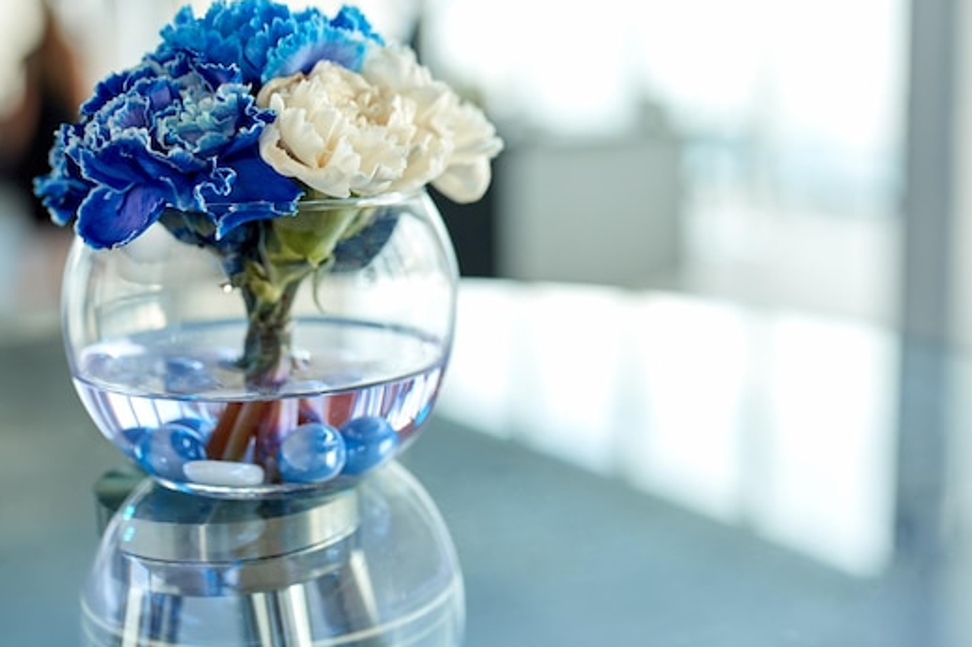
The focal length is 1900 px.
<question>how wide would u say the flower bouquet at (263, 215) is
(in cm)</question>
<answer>14.3 cm.</answer>
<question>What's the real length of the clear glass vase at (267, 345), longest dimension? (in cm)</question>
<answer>11.9 cm.</answer>
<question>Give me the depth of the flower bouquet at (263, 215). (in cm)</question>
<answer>53.5 cm.</answer>
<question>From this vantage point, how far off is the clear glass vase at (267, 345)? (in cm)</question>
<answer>58.2 cm.</answer>
